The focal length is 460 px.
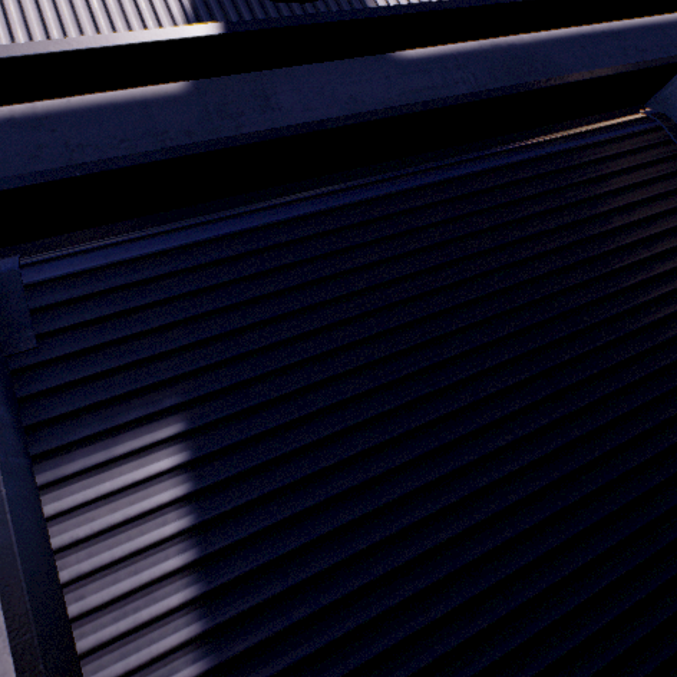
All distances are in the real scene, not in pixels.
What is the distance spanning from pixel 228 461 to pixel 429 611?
3.82 ft

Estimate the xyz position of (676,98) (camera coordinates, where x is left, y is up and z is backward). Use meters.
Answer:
(-2.68, 1.92, -3.68)

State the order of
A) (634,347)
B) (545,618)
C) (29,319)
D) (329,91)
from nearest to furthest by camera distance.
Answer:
(29,319) → (545,618) → (329,91) → (634,347)

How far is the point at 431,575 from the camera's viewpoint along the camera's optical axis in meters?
2.23

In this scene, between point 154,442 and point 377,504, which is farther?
point 377,504

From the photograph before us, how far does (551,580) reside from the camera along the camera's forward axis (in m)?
2.35

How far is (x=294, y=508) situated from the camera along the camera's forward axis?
2.18 metres

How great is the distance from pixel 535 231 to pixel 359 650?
2.61m

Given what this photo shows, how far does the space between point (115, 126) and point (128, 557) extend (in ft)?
6.69

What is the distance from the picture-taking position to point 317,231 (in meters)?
2.68

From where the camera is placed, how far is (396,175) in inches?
118

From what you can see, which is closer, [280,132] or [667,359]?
[280,132]

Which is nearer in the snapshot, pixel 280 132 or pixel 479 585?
pixel 479 585

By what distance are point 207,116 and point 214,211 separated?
51 cm

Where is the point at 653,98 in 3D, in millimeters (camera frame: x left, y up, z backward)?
(-2604, 2001, -3828)

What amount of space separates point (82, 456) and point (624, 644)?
2746 mm

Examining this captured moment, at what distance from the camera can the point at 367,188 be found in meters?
2.88

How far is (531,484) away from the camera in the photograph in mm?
2489

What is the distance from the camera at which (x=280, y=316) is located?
2.46m

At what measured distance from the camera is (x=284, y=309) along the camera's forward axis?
8.13 ft

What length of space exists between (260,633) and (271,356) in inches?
48.5

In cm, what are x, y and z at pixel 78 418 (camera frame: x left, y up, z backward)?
(120, -36, -208)

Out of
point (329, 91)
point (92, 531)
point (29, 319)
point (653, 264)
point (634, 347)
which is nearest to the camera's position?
point (92, 531)
